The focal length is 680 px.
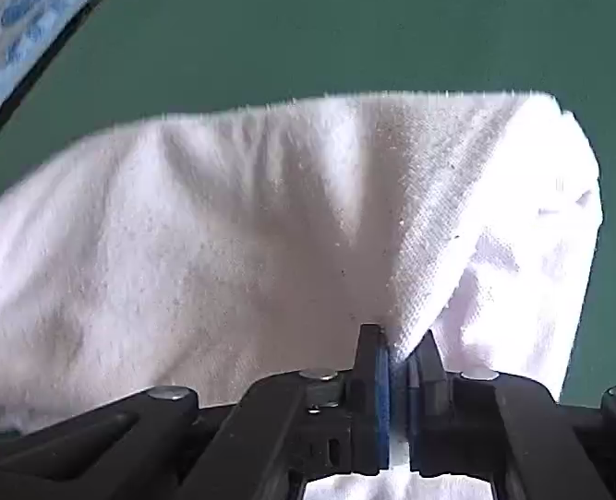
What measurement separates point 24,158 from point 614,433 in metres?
0.474

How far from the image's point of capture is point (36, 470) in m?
0.076

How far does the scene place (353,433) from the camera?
0.310 feet

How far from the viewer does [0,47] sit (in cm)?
71.5

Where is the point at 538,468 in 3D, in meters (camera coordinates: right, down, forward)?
(0.025, 0.025, 0.071)

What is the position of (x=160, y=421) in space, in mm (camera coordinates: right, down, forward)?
(-19, 22, 86)

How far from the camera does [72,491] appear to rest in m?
0.069

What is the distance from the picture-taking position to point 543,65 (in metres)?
0.288

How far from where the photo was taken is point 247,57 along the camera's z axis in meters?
0.408

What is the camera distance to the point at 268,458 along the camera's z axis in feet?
0.252

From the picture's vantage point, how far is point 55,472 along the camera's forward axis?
3.04 inches

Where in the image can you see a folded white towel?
(243, 248)
